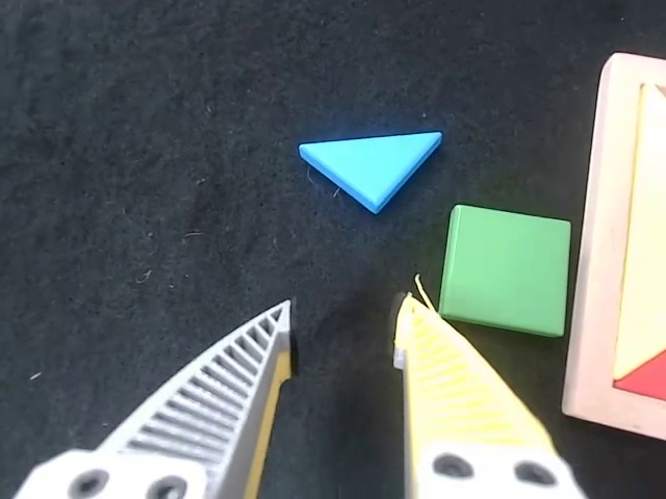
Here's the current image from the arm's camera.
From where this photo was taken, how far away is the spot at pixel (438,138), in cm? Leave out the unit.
15.8
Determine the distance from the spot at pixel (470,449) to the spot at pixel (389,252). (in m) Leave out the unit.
0.088
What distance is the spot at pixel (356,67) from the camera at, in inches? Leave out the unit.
6.9
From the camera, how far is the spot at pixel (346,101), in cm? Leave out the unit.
17.1
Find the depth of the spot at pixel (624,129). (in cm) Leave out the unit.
15.2
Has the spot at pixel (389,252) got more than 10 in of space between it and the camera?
no
